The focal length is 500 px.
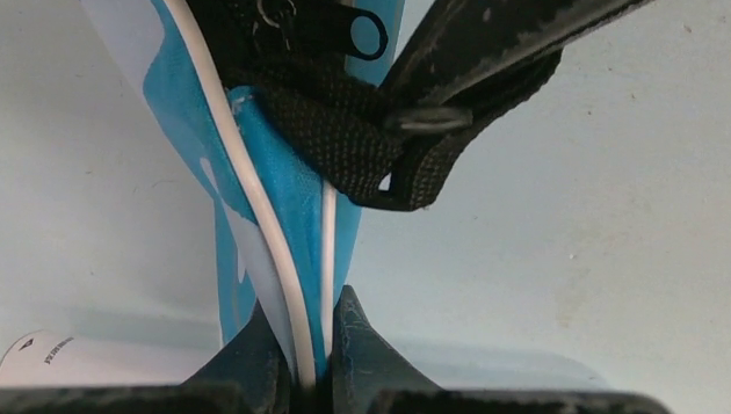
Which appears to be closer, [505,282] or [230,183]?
[230,183]

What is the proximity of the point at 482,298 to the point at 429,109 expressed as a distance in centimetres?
22.7

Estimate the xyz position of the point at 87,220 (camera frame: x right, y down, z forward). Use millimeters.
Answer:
(-206, 10, 353)

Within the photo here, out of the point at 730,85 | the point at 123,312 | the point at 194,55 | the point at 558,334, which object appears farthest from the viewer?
the point at 123,312

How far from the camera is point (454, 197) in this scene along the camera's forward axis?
0.28 metres

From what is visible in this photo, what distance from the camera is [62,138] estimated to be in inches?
13.79

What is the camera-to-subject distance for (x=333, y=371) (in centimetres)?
8.3

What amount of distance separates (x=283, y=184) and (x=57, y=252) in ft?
1.19

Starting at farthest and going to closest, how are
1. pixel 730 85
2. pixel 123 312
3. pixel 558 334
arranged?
pixel 123 312 → pixel 558 334 → pixel 730 85

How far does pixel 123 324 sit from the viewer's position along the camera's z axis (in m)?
0.35

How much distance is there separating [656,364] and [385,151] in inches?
10.04

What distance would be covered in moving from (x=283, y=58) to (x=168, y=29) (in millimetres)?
20

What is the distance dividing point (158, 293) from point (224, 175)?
0.30 m

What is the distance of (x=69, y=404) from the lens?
0.03m

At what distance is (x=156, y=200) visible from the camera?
33.4 centimetres

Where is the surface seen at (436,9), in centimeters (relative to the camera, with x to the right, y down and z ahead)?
(0.9, -2.6, 6.7)

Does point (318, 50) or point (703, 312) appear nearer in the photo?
point (318, 50)

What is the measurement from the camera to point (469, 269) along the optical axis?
0.28 m

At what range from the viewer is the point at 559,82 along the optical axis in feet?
0.86

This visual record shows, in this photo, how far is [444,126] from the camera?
7.4 centimetres

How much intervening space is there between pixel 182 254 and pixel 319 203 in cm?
27.8

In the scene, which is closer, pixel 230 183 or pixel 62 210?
pixel 230 183

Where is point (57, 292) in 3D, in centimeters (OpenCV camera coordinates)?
(-24.2, 6.7, 36.9)
